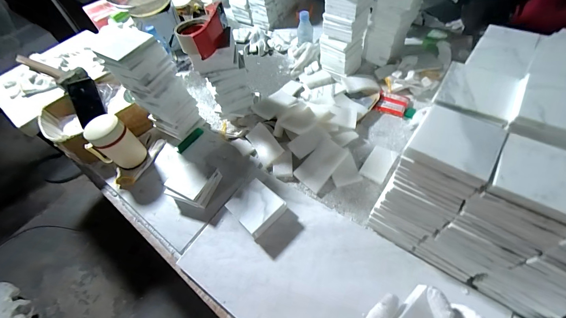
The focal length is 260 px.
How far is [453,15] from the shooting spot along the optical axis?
1072mm

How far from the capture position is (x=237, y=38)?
1.041 meters

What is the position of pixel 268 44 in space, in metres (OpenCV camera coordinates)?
(-0.058, -0.448, 1.000)

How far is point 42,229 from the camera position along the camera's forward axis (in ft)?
4.822

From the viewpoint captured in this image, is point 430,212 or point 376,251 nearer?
point 430,212

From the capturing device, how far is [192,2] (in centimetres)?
115.9

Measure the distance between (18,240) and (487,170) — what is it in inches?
81.08

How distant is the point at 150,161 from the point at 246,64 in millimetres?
489

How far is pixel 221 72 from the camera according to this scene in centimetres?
64.5

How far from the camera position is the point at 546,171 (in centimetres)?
31.6

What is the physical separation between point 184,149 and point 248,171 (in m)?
0.222

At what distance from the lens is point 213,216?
644mm

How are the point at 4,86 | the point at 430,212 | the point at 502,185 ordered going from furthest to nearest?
1. the point at 4,86
2. the point at 430,212
3. the point at 502,185

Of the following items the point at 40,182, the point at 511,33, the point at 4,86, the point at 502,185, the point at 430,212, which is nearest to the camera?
the point at 502,185

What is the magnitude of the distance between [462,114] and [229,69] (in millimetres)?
507

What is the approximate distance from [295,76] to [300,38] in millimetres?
144

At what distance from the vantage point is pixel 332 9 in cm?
72.1

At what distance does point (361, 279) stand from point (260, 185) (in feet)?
0.983

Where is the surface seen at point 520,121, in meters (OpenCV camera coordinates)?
(0.326, -0.051, 0.350)

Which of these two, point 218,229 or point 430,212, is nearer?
point 430,212

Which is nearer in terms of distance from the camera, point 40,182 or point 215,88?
point 215,88

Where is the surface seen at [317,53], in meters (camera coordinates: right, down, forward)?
(0.123, -0.373, 0.900)

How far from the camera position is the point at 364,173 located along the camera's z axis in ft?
2.208
